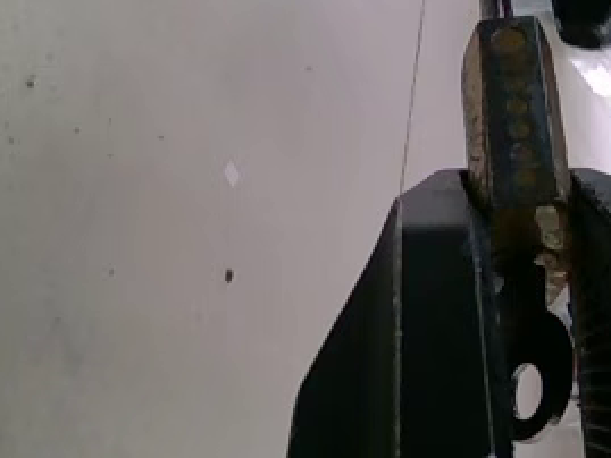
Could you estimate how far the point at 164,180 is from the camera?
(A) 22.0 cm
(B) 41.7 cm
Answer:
(A) 22.0 cm
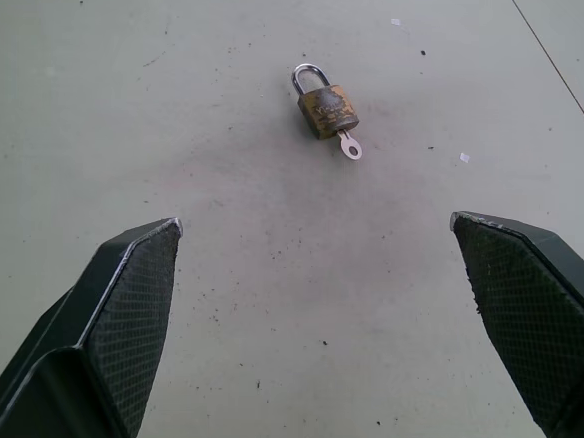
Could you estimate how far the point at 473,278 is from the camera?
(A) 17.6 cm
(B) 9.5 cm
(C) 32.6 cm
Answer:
(B) 9.5 cm
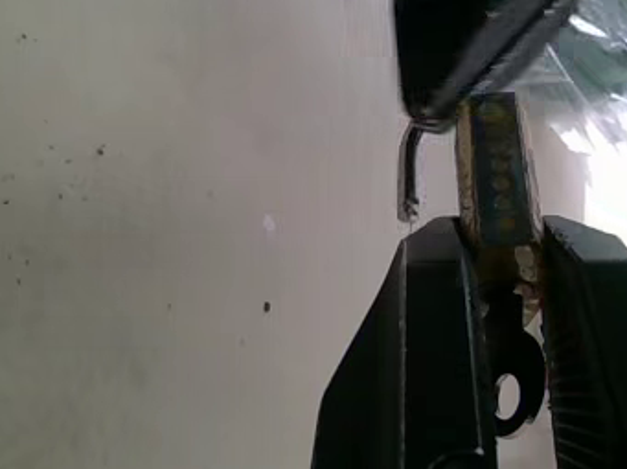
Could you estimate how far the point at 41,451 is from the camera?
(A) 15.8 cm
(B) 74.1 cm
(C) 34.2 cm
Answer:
(A) 15.8 cm
